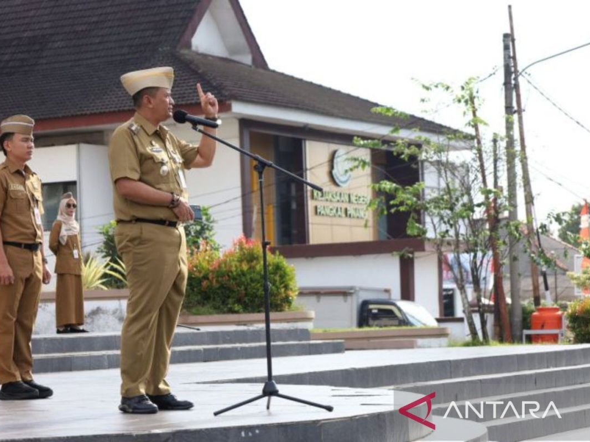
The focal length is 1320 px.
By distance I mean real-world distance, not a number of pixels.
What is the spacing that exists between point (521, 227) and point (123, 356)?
19696mm

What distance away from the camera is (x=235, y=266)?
2130cm

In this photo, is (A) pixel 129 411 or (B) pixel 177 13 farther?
(B) pixel 177 13

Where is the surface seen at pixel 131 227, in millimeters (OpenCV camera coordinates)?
(-964, 41, 7783)

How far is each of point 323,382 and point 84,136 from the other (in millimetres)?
21877

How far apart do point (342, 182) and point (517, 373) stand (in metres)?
22.5

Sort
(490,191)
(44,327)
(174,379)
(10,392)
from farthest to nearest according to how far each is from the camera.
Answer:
(490,191) > (44,327) > (174,379) > (10,392)

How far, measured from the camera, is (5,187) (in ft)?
30.8

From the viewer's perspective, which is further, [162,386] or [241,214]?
[241,214]

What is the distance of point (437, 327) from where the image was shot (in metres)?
22.7

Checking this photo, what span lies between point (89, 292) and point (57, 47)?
17376mm

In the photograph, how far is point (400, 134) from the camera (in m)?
35.8

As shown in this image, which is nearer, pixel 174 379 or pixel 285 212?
pixel 174 379

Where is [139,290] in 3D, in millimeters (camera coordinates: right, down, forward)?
(-912, 407, 7729)

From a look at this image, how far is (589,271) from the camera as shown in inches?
1591

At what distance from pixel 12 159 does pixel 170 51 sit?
2363cm

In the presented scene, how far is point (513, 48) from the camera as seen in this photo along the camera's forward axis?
36011 mm

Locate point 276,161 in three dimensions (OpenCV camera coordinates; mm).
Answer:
(-493, -1619, 35562)

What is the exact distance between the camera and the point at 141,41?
110 ft

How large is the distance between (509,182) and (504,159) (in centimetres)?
51

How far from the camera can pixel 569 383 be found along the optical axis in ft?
50.6

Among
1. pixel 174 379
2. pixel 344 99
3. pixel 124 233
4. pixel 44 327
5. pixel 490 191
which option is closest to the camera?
pixel 124 233

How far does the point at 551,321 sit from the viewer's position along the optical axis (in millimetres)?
28620
